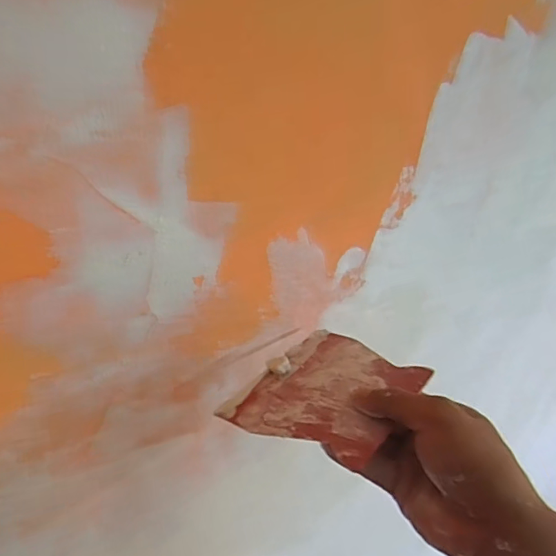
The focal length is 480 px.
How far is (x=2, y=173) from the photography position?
226mm

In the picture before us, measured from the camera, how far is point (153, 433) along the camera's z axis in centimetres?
34.9

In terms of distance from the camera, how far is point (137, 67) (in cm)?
24.5

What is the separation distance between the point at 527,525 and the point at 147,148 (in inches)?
10.98

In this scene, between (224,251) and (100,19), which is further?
(224,251)

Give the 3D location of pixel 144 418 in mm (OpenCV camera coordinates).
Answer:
(-94, 99, 337)

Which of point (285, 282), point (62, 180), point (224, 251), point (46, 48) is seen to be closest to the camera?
point (46, 48)

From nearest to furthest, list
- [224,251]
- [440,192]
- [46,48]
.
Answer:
[46,48] → [224,251] → [440,192]

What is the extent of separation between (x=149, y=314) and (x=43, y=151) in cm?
11.7

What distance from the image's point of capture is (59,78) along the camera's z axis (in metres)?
0.227

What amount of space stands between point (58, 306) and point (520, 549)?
26.9cm

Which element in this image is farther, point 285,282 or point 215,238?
point 285,282

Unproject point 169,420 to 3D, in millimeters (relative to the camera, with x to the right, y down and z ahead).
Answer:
(-80, 105, 353)

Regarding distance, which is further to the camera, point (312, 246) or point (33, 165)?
point (312, 246)

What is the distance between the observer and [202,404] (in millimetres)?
364

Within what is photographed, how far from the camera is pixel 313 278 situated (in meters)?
0.394

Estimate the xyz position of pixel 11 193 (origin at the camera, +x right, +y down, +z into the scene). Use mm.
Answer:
(-129, -41, 231)

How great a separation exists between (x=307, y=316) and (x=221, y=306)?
93 mm

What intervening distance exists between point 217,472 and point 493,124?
0.426 metres

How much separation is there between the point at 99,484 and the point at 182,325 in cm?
12.7

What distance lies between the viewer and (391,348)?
513mm

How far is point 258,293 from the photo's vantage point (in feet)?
1.185

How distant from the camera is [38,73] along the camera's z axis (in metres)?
0.221
